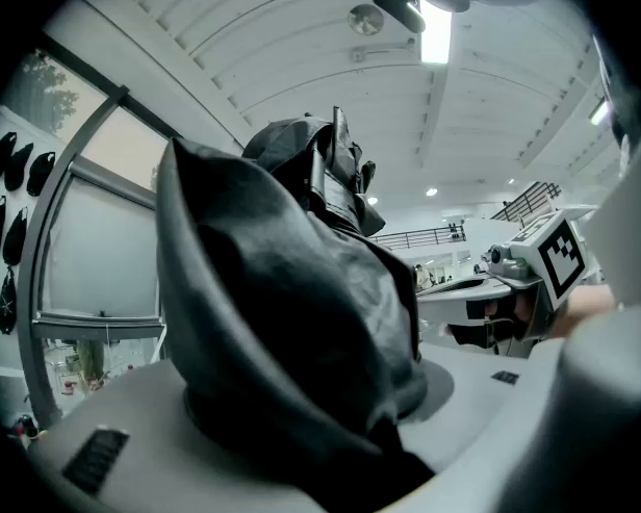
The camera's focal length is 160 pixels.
I want to know how far the surface at (251, 126) is from the camera.

1.29 m

I need the actual distance from the surface at (430, 145) to the surface at (251, 126), not the on-screen one.

2.07 m

How much distance lies between the surface at (447, 302) and the surface at (238, 124), point to point?

1.90 m

What's the camera depth reading for the surface at (430, 145)?

1.45 m

How much distance separates the camera from the surface at (238, 124)?

1.15 m

Need depth of the surface at (447, 302) from the camera.

0.12 m

